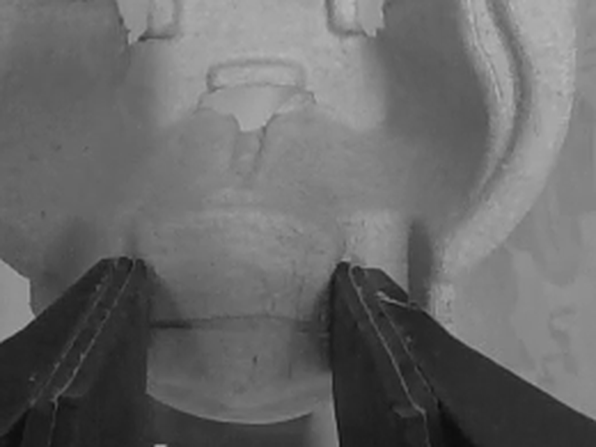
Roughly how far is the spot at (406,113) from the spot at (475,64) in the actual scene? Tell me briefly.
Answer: ~2.6 centimetres
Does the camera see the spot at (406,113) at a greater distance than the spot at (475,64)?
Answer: yes
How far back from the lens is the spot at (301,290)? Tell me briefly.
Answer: 14.5 centimetres from the camera.
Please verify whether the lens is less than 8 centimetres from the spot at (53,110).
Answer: no
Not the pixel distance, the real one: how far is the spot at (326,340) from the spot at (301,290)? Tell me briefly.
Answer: The distance is about 0.9 centimetres.
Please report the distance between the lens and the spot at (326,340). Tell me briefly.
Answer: Close to 14.5 centimetres.
